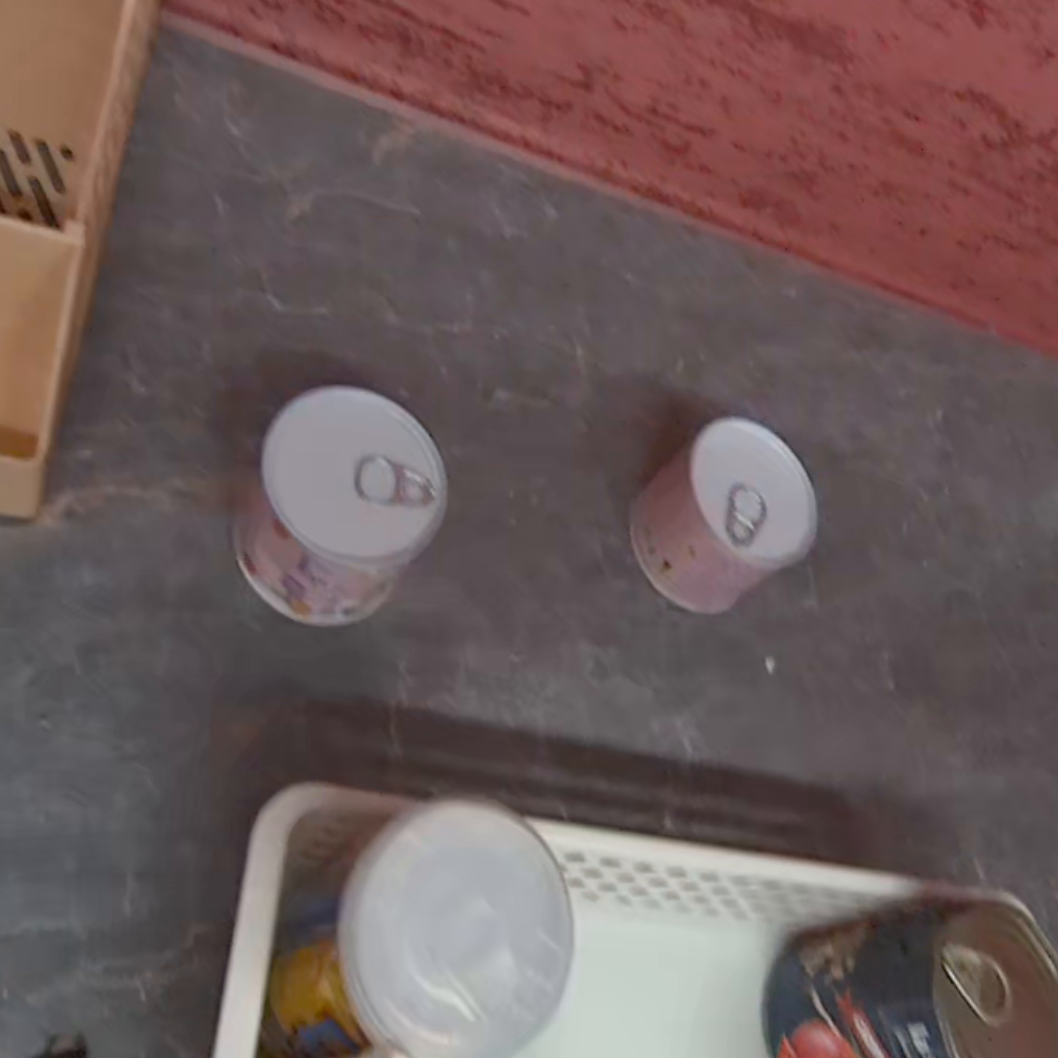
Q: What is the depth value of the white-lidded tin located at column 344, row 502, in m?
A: 0.416 m
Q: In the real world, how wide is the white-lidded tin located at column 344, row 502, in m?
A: 0.071 m
